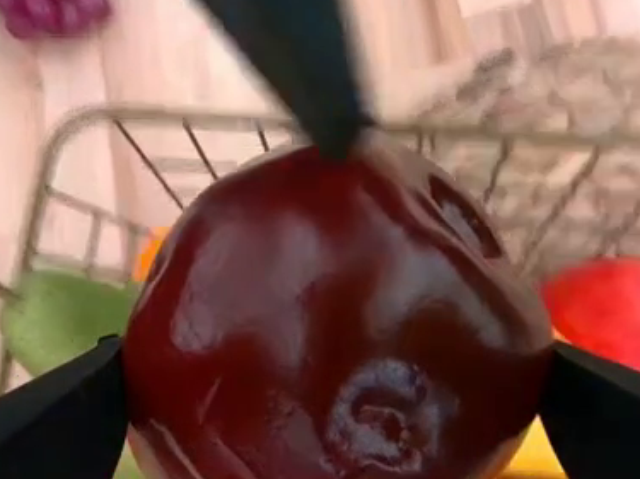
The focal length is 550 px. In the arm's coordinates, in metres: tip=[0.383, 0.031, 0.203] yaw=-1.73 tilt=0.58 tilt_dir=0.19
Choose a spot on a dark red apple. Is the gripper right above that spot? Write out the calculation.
Dark red apple: pixel (333, 355)
Spot straight below the gripper: (343, 356)
Error right in the picture ≈ 0.003 m
Error up in the picture ≈ -0.001 m
Picture right, in the arm's axes = (cos(yaw), sin(yaw)) = (cos(-1.73), sin(-1.73)) = (-0.159, -0.987)
Picture up, in the arm's axes = (-sin(yaw), cos(yaw)) = (0.987, -0.159)
Move = error right × picture right + error up × picture up = 0.003 × (-0.159, -0.987) + (-0.001) × (0.987, -0.159) = (-0.001, -0.003) m
Target = tip + move = (0.383, 0.031) + (-0.001, -0.003) = (0.382, 0.028) m
Length of the move = √((-0.001)² + (-0.003)²) = 0.003 m
Lined up (within 0.02 m)? 0.003 < 0.02, so yes
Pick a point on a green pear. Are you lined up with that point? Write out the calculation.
Green pear: pixel (62, 323)
Spot straight below the gripper: (343, 356)
Error right in the picture ≈ -0.089 m
Error up in the picture ≈ 0.011 m
Picture right, in the arm's axes = (cos(yaw), sin(yaw)) = (cos(-1.73), sin(-1.73)) = (-0.159, -0.987)
Picture up, in the arm's axes = (-sin(yaw), cos(yaw)) = (0.987, -0.159)
Move = error right × picture right + error up × picture up = -0.089 × (-0.159, -0.987) + 0.011 × (0.987, -0.159) = (0.025, 0.086) m
Target = tip + move = (0.383, 0.031) + (0.025, 0.086) = (0.408, 0.117) m
Length of the move = √(0.025² + 0.086²) = 0.090 m
Lined up (within 0.02 m)? 0.090 ≥ 0.02, so no
